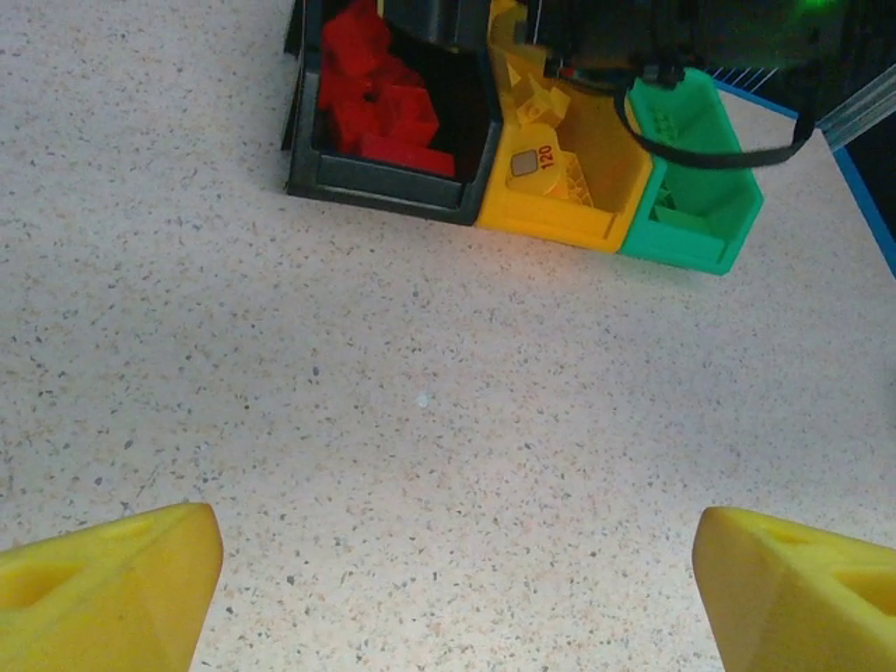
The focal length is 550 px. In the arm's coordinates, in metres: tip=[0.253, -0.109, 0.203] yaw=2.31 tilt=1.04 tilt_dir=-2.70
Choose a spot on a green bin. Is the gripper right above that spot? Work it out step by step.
Green bin: at (692, 238)
Where the gripper would land: (268, 591)
Error right in the picture ≈ 0.274 m
Error up in the picture ≈ 0.260 m
Picture right, in the arm's axes = (cos(yaw), sin(yaw)) = (cos(2.31), sin(2.31)) = (-0.674, 0.739)
Picture up, in the arm's axes = (-sin(yaw), cos(yaw)) = (-0.739, -0.674)
Move = error right × picture right + error up × picture up = 0.274 × (-0.674, 0.739) + 0.260 × (-0.739, -0.674) = (-0.377, 0.027) m
Target = tip + move = (0.253, -0.109) + (-0.377, 0.027) = (-0.124, -0.082) m
Length of the move = √((-0.377)² + 0.027²) = 0.378 m
Lined up (within 0.02 m)? 0.378 ≥ 0.02, so no
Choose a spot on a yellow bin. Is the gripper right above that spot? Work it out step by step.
Yellow bin: at (559, 217)
Where the gripper would land: (268, 591)
Error right in the picture ≈ 0.149 m
Error up in the picture ≈ 0.238 m
Picture right, in the arm's axes = (cos(yaw), sin(yaw)) = (cos(2.31), sin(2.31)) = (-0.674, 0.739)
Picture up, in the arm's axes = (-sin(yaw), cos(yaw)) = (-0.739, -0.674)
Move = error right × picture right + error up × picture up = 0.149 × (-0.674, 0.739) + 0.238 × (-0.739, -0.674) = (-0.276, -0.050) m
Target = tip + move = (0.253, -0.109) + (-0.276, -0.050) = (-0.023, -0.159) m
Length of the move = √((-0.276)² + (-0.050)²) = 0.280 m
Lined up (within 0.02 m)? 0.280 ≥ 0.02, so no
